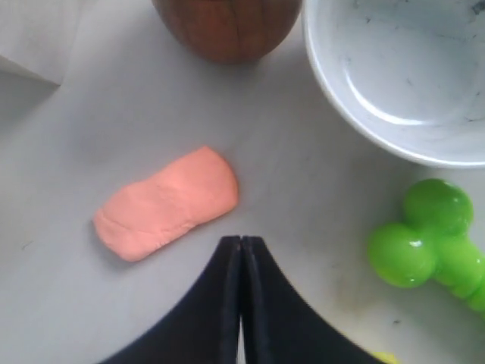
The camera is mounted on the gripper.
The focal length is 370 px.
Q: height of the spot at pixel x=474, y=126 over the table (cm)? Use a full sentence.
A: Measured up from the table, the spot at pixel x=474, y=126 is at 2.0 cm.
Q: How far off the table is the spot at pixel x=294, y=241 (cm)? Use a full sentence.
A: Relative to the table, the height of the spot at pixel x=294, y=241 is 0.0 cm.
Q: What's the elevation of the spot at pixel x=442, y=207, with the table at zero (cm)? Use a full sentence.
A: Relative to the table, the height of the spot at pixel x=442, y=207 is 2.5 cm.
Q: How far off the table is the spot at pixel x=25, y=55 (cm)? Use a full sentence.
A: The spot at pixel x=25, y=55 is 3.7 cm above the table.
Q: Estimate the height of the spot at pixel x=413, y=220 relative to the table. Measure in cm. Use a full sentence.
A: Relative to the table, the height of the spot at pixel x=413, y=220 is 2.0 cm.
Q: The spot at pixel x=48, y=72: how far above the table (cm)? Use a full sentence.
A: Measured up from the table, the spot at pixel x=48, y=72 is at 1.6 cm.
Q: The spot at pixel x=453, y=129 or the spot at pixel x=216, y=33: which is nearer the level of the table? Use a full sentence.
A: The one that's lower is the spot at pixel x=453, y=129.
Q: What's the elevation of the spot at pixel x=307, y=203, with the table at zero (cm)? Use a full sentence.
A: The spot at pixel x=307, y=203 is 0.0 cm above the table.
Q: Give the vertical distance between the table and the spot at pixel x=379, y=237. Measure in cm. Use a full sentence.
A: Measured up from the table, the spot at pixel x=379, y=237 is at 2.0 cm.
